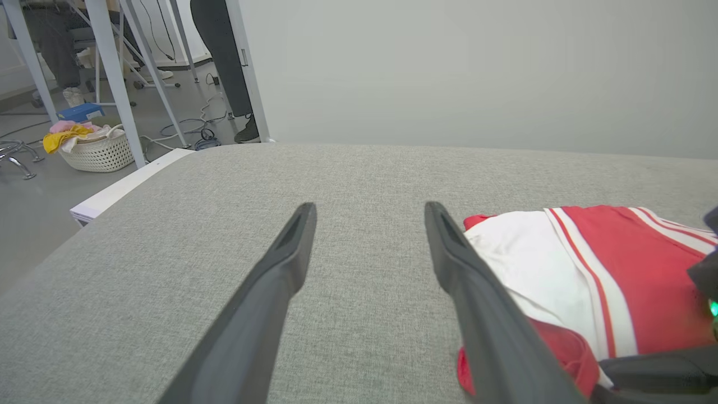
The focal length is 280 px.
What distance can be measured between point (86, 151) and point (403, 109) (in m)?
1.178

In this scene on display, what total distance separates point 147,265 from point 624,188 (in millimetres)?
484

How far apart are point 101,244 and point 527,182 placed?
1.474 feet

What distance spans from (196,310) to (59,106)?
89.84 inches

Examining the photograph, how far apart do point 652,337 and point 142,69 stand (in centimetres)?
303.2

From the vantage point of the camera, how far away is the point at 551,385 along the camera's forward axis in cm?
4.8

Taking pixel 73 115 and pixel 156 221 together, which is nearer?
pixel 156 221

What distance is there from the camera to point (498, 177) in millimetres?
313

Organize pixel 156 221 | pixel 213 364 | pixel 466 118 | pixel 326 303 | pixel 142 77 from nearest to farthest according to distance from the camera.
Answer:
1. pixel 213 364
2. pixel 326 303
3. pixel 156 221
4. pixel 466 118
5. pixel 142 77

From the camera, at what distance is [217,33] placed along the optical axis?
1.052m

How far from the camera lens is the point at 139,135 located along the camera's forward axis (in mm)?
1358

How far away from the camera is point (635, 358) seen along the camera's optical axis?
0.133 meters

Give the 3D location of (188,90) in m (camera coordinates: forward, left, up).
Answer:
(2.055, 1.290, 0.781)

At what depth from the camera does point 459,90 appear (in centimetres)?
56.7

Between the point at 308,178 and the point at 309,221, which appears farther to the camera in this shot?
the point at 308,178

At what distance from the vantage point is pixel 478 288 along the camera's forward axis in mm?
68

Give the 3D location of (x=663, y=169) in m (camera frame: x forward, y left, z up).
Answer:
(0.330, -0.389, 0.029)

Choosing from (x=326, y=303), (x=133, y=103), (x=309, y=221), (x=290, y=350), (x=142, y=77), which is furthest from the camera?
(x=142, y=77)

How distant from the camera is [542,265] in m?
0.190

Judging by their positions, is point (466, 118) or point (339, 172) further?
point (466, 118)

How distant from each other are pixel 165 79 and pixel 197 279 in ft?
9.199

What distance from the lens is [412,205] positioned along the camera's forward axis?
0.274 meters

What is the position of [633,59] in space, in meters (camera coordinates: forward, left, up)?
(0.482, -0.513, 0.248)
